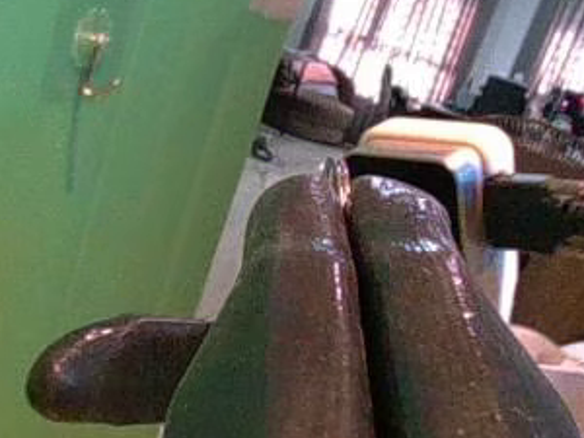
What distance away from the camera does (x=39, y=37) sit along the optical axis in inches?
12.70

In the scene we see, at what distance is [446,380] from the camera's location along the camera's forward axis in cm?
6.3

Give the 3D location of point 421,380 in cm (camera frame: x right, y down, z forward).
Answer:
(1.0, 1.3, 6.4)

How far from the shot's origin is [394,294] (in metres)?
0.072

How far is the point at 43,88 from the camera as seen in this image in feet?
1.113

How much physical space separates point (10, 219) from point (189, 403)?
12.35 inches

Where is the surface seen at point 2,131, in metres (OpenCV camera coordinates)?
(-0.121, -0.036, 0.326)

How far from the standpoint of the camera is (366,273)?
3.06 inches

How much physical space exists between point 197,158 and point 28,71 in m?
0.205

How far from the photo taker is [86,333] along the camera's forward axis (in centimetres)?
12.8

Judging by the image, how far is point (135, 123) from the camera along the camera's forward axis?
42.4cm

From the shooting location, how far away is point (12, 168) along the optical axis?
341 millimetres

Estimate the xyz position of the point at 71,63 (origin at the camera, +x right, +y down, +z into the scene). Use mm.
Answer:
(-100, -70, 350)

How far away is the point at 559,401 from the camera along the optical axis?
0.066 meters

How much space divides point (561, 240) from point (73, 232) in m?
0.275

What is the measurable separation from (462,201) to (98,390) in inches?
4.64
